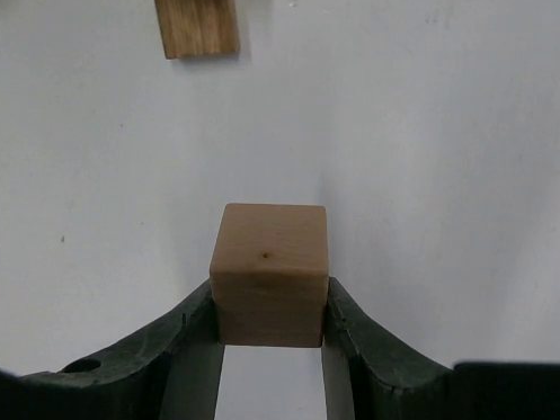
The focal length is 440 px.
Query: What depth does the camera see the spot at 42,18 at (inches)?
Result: Around 7.7 inches.
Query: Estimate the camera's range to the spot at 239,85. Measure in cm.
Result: Around 20.1 centimetres.
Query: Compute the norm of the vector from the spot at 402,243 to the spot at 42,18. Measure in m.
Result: Around 0.197 metres.
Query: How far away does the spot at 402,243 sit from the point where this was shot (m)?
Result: Around 0.227 metres.
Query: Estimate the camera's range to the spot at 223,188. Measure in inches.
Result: Around 8.7 inches.
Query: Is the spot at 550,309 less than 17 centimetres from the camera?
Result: No.
